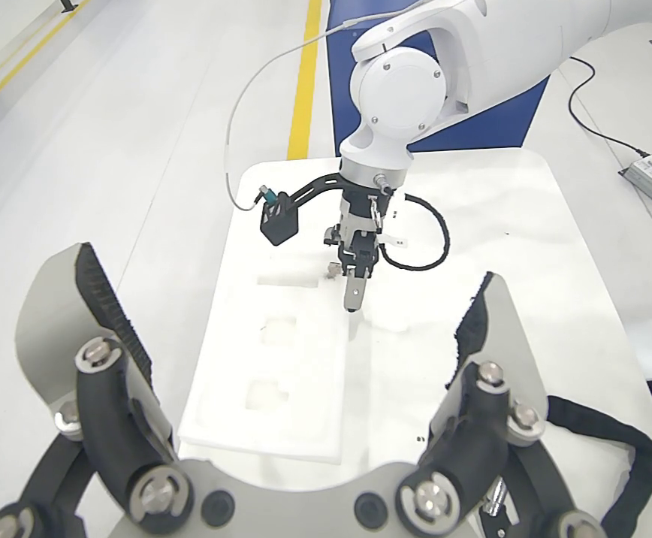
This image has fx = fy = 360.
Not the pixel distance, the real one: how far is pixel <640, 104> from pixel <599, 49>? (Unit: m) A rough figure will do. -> Around 0.5 meters
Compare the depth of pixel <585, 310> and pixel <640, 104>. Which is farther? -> Pixel <640, 104>
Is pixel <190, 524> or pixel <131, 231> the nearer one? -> Pixel <190, 524>
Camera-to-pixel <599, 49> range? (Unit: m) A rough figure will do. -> Around 2.0 meters
